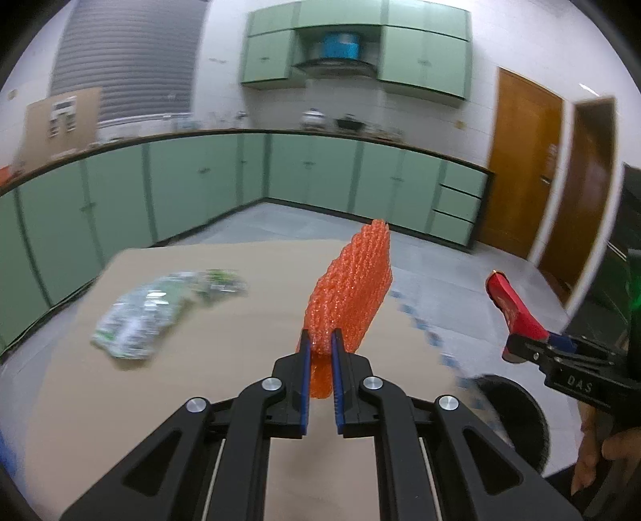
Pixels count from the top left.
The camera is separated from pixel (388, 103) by 6.5 feet.
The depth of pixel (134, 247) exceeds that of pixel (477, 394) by 3.2 feet.
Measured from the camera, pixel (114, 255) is 3.5 feet away.
